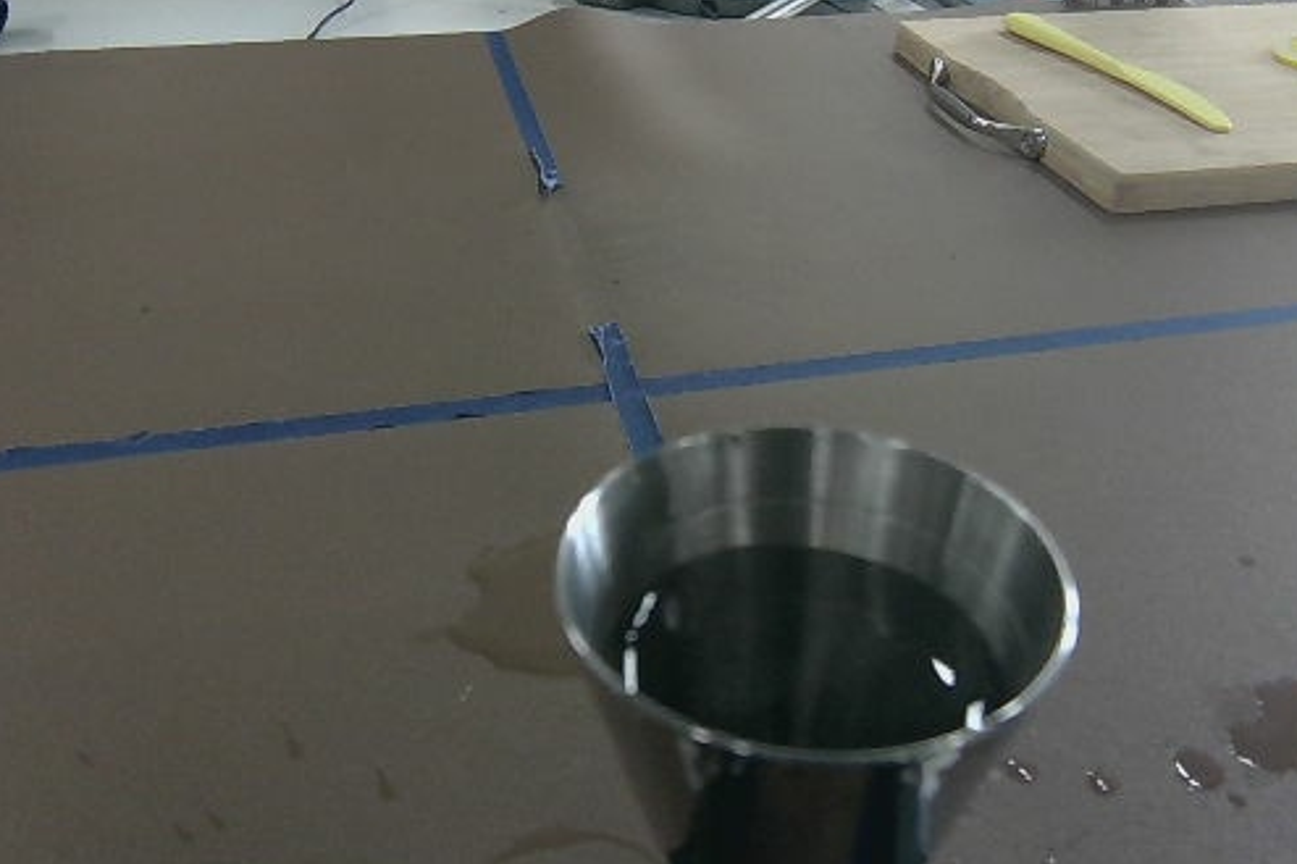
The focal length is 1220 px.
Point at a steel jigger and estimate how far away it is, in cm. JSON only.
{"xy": [809, 642], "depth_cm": 13.7}
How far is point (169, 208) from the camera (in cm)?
47.5
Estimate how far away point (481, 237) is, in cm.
45.6
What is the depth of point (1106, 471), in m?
0.332
